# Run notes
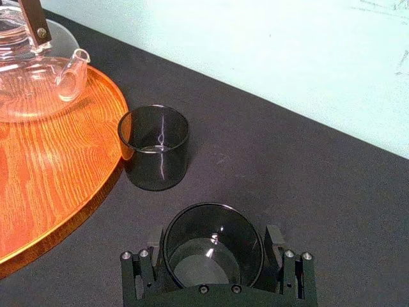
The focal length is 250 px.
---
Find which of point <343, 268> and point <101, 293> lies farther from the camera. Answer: Point <343, 268>.
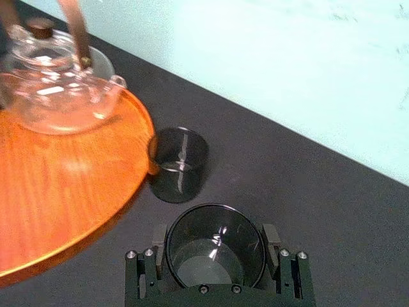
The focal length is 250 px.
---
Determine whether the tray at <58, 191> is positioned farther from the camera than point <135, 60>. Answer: No.
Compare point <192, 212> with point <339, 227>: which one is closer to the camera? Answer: Point <192, 212>.
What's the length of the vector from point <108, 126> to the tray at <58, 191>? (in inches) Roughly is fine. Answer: 5 inches.
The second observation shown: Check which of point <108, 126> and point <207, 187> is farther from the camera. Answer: Point <108, 126>.
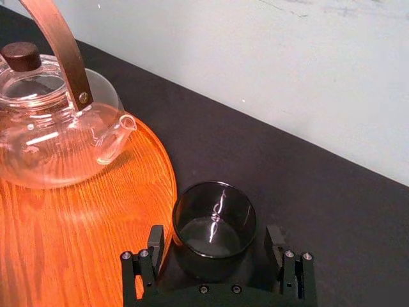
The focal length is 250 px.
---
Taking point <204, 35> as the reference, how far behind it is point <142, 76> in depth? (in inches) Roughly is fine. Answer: 3 inches.
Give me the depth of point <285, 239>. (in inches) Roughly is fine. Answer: 10 inches.
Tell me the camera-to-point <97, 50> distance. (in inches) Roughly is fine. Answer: 19 inches.
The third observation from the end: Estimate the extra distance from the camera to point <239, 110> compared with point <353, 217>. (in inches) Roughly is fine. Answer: 4 inches.
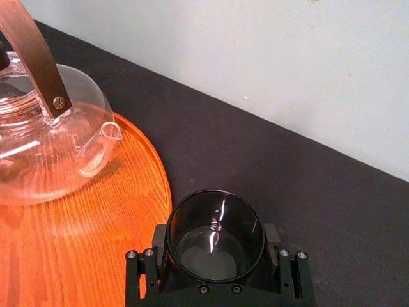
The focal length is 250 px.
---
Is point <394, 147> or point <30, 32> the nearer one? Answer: Point <30, 32>.
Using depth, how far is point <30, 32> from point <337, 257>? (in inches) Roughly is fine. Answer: 11 inches.
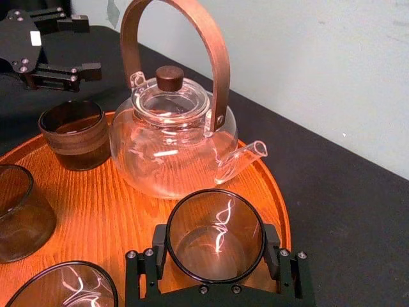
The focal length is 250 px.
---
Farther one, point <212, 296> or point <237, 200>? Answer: Point <237, 200>.
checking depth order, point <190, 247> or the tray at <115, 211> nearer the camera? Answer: Point <190, 247>.
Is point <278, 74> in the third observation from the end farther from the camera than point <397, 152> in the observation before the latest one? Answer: Yes.
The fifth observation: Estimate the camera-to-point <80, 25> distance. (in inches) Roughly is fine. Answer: 12 inches.
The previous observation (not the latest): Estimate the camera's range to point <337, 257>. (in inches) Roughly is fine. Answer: 8 inches.
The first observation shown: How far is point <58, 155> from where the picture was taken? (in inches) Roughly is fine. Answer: 10 inches.
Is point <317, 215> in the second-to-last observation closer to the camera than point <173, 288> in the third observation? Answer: No.
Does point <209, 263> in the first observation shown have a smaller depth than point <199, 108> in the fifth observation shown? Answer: Yes.
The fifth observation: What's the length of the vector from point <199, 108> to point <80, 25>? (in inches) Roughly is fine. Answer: 7 inches.
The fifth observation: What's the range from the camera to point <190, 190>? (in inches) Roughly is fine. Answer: 10 inches.
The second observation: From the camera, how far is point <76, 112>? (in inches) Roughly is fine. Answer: 12 inches.
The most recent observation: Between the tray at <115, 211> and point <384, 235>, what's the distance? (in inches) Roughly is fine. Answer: 11 inches.
